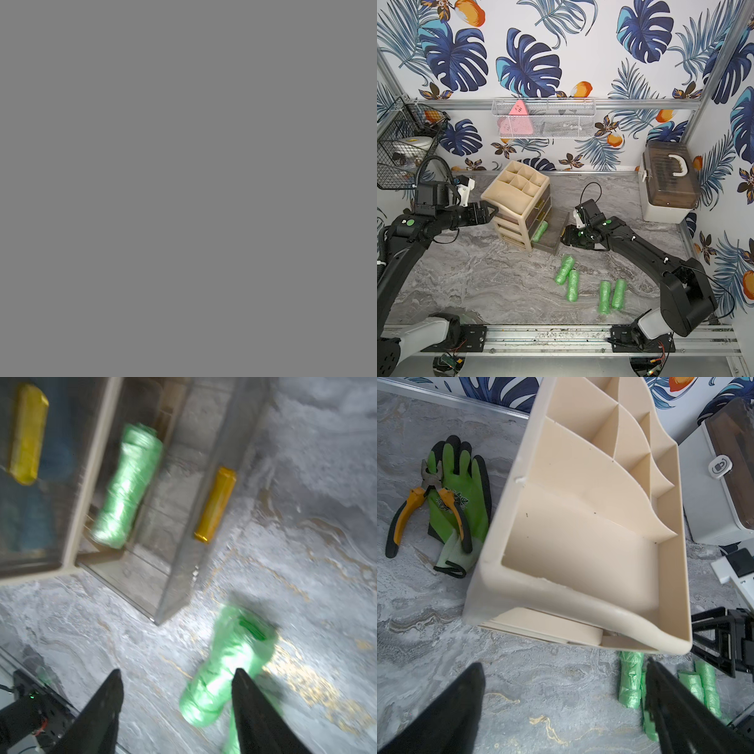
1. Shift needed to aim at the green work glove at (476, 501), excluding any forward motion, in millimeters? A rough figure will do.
156 mm to the left / 2 mm up
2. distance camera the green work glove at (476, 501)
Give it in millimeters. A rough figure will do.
364 mm
